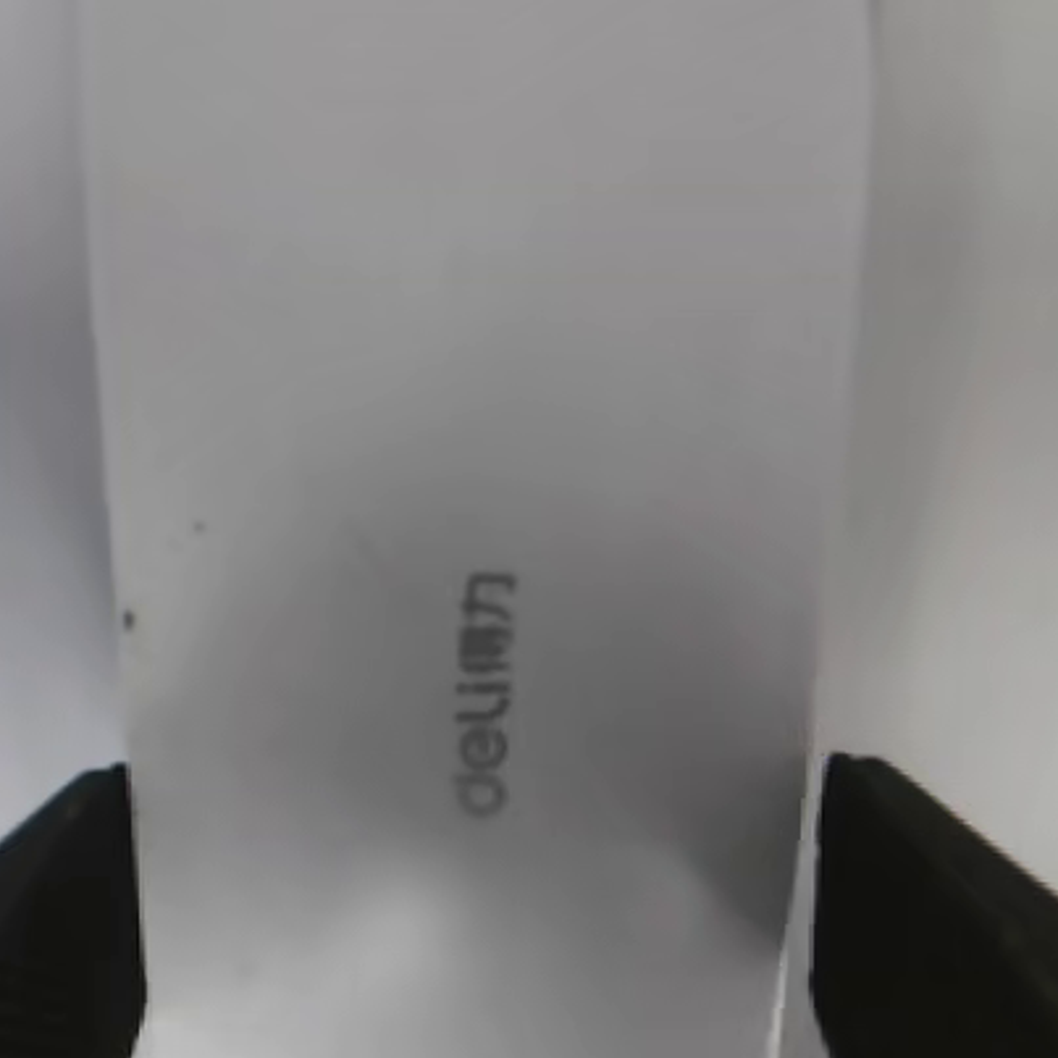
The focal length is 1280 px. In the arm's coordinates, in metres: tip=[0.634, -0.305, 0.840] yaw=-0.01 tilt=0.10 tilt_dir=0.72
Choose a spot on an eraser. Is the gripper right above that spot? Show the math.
Eraser: at (476, 473)
Where the gripper would land: (482, 853)
Gap right in the picture ~ -0.001 m
Gap up in the picture ~ 0.038 m
Picture right, in the arm's axes = (cos(yaw), sin(yaw)) = (cos(-0.01), sin(-0.01)) = (1.000, -0.010)
Picture up, in the arm's axes = (-sin(yaw), cos(yaw)) = (0.010, 1.000)
Move = gap right * picture right + gap up * picture up = -0.001 * (1.000, -0.010) + 0.038 * (0.010, 1.000) = (-0.001, 0.038) m
New position = tip + move = (0.634, -0.305) + (-0.001, 0.038) = (0.633, -0.267) m
Distance to move = sqrt((-0.001)**2 + 0.038**2) = 0.038 m
Lined up (within 0.02 m)? 0.038 >= 0.02, so no
